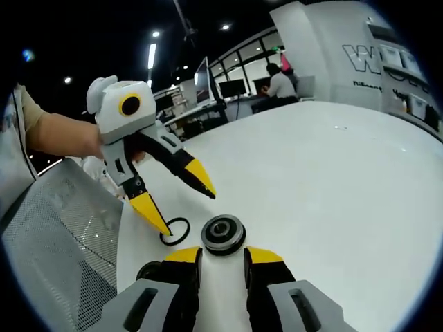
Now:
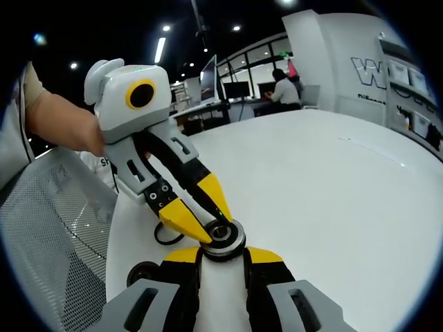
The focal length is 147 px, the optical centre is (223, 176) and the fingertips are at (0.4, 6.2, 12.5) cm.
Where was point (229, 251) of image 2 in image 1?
[229, 245]
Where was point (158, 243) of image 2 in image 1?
[164, 245]
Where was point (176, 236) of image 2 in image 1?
[180, 236]
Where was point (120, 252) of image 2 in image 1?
[129, 255]
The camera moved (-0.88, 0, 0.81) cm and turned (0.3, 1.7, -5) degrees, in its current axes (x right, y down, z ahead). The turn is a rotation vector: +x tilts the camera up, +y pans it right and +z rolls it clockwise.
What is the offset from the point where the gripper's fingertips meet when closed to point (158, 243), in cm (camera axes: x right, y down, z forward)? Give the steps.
Match in image 1: (164, 245)
Lens distortion: too large to triangulate
Depth by eye ~ 14.5 cm
Right of the camera ~ -7.5 cm
Down from the camera ~ 7.8 cm
From the fingertips = (right, down, depth) - fingertips = (-7.5, 7.8, 14.5) - (0.4, 6.2, 12.5) = (-7.9, 1.6, 2.0) cm
Would closing now pinch that exact spot? no
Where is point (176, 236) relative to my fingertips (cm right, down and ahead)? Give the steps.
Match in image 1: (180, 236)
Lens distortion: small
With the camera's turn undone = (180, 236) rotated by (-0.3, -1.7, 5) degrees = (170, 233)
Parallax in x = 170 - 176 = -6 px, too small to triangulate
Depth by eye ~ 15.2 cm
Right of the camera ~ -5.3 cm
Down from the camera ~ 7.0 cm
From the fingertips = (right, down, depth) - fingertips = (-5.3, 7.0, 15.2) - (0.4, 6.2, 12.5) = (-5.7, 0.8, 2.7) cm
Would closing now pinch that exact spot? no
